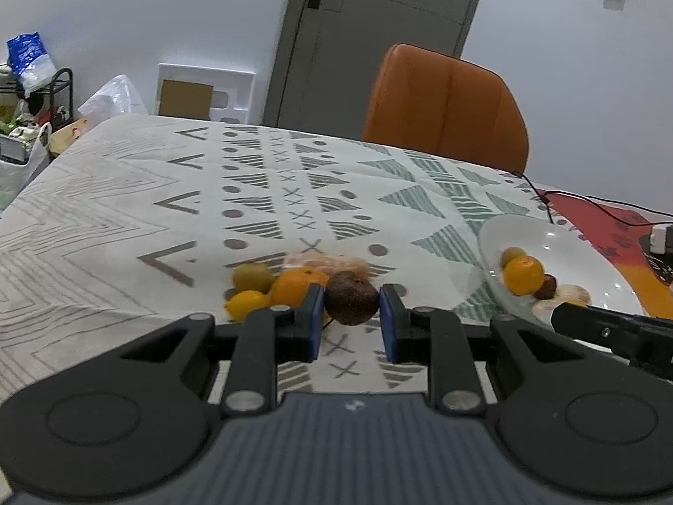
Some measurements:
Hey, quick question: would the brown fruit at pixel (x=350, y=298) be too wide for the gripper if the fingers open to 0.01 m?
Options: No | Yes
-> Yes
Versus the small orange at pixel (x=524, y=273), is the brown fruit at pixel (x=350, y=298) closer or farther in camera depth?
Options: farther | closer
-> closer
Pick the brown fruit at pixel (x=350, y=298) as your reference: is the small orange at pixel (x=524, y=273) to the left or to the right in the frame?
Options: left | right
-> right
